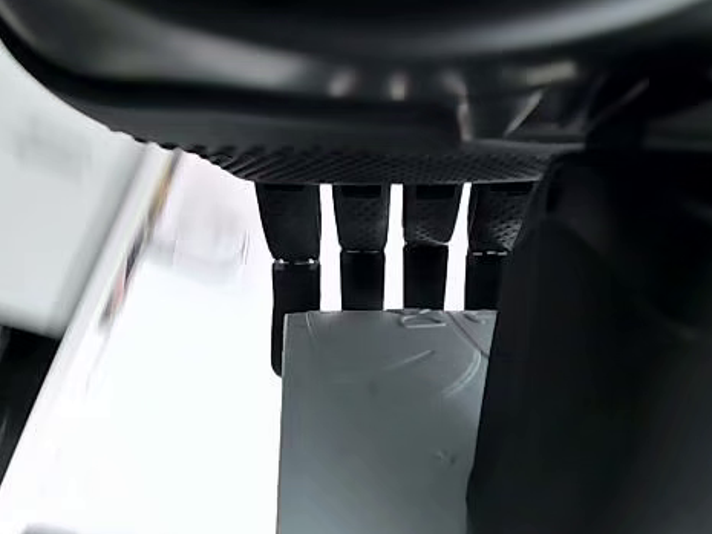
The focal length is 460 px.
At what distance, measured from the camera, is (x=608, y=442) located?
0.044 metres

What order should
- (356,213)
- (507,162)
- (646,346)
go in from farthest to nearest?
1. (356,213)
2. (507,162)
3. (646,346)

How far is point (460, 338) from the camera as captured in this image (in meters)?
0.093

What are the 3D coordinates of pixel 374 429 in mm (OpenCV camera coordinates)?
(3, 30, 83)

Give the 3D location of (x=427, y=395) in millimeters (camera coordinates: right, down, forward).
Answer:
(14, 24, 85)

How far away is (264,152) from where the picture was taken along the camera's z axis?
6.9cm

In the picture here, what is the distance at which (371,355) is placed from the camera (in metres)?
0.094

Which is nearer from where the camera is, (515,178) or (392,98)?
(392,98)

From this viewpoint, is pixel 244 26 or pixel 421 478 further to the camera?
pixel 421 478

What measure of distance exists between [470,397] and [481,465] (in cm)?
1.8

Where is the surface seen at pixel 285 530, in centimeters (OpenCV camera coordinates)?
(-1.2, 4.6, 7.8)

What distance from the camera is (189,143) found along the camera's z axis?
0.064 m

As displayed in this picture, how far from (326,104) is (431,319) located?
0.058 meters

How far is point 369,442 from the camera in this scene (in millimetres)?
82

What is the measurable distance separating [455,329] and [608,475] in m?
0.052

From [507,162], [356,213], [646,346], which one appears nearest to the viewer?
[646,346]

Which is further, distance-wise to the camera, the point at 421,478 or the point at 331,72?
the point at 421,478

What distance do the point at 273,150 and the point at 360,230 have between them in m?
0.066

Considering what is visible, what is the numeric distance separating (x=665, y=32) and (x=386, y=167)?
4.2 centimetres

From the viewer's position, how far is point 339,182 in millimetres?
91

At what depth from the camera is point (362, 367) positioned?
0.092 meters

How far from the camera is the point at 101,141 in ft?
4.040

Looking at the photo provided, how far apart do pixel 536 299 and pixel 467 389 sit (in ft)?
0.123
